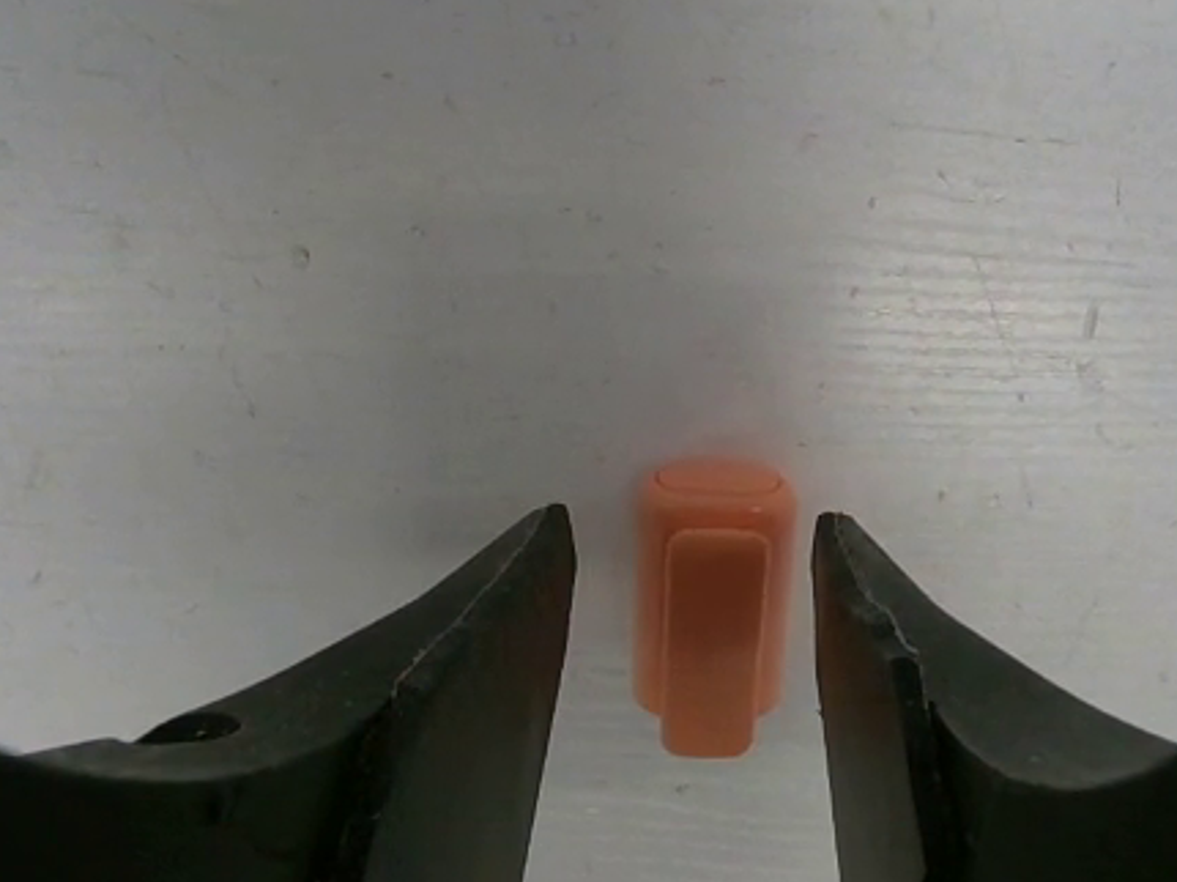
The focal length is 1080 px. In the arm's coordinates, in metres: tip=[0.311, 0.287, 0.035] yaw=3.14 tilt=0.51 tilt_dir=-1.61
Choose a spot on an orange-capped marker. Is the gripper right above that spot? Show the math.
Orange-capped marker: at (715, 516)
Spot straight below the gripper: (692, 527)
Error right in the image ≈ 0.003 m
Error up in the image ≈ -0.001 m
Image right, in the arm's axes = (cos(yaw), sin(yaw)) = (cos(3.14), sin(3.14)) = (-1.000, 0.002)
Image up, in the arm's axes = (-sin(yaw), cos(yaw)) = (-0.002, -1.000)
Move = error right × image right + error up × image up = 0.003 × (-1.000, 0.002) + (-0.001) × (-0.002, -1.000) = (-0.003, 0.001) m
Goal = tip + move = (0.311, 0.287) + (-0.003, 0.001) = (0.308, 0.288) m
Length of the move = √((-0.003)² + 0.001²) = 0.003 m
Lined up (within 0.02 m)? 0.003 < 0.02, so yes
